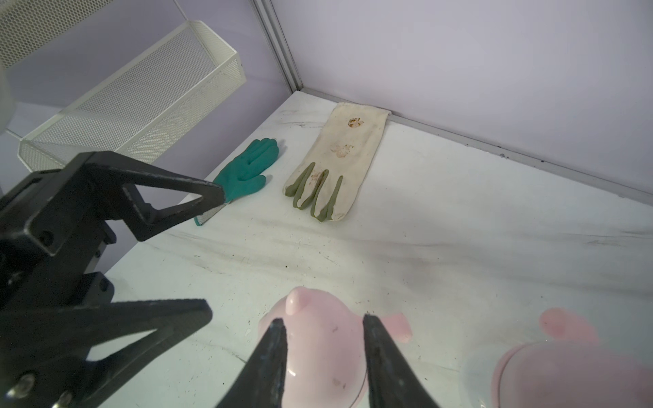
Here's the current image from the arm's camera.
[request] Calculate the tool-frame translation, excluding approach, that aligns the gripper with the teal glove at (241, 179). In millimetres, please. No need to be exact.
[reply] Left: 173 mm, down: 91 mm.
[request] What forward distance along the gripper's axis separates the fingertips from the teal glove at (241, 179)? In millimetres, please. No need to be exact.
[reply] 381 mm.
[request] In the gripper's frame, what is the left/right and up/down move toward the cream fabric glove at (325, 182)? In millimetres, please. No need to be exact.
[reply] Right: 2 mm, down: 69 mm.
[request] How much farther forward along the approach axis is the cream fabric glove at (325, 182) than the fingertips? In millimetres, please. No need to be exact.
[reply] 317 mm.
